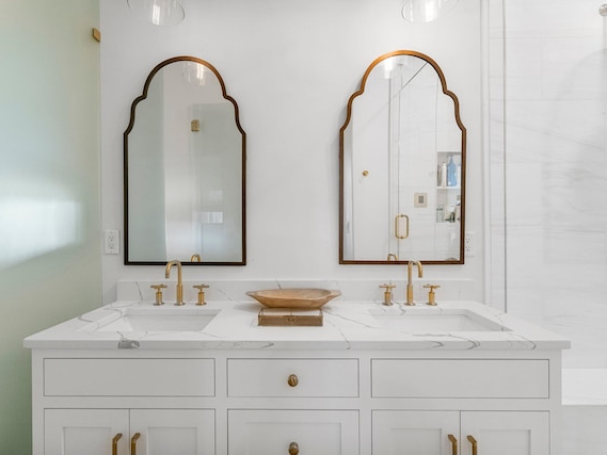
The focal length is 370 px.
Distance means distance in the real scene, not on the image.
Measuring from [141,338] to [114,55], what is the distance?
1.41 metres

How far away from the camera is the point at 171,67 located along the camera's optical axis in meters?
1.80

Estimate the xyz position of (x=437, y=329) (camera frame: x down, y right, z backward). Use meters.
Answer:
(0.45, 0.59, -1.66)

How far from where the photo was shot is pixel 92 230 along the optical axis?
1745 millimetres

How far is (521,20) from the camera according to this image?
6.08 feet

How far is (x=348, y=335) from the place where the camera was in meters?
1.26

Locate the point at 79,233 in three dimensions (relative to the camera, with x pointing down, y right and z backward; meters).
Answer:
(0.03, -1.01, -1.65)

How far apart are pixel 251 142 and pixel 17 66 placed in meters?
0.94

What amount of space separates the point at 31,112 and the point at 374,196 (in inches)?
57.5

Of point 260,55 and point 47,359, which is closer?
point 47,359

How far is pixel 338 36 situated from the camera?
183 centimetres

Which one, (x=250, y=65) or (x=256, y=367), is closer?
(x=256, y=367)

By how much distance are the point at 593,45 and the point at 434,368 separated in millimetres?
1798

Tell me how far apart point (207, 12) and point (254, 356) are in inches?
64.3

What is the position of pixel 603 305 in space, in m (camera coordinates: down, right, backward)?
(0.39, 1.48, -1.87)

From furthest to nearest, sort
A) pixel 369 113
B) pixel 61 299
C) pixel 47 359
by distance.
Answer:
pixel 369 113, pixel 61 299, pixel 47 359

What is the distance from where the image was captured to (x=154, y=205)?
179 centimetres

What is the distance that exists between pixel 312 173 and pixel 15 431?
5.09 feet

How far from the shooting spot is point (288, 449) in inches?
47.2

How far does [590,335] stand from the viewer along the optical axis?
187 cm

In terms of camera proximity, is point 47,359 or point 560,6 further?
point 560,6

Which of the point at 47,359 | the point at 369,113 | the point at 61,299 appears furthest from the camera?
the point at 369,113

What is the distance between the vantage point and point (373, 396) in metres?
1.21
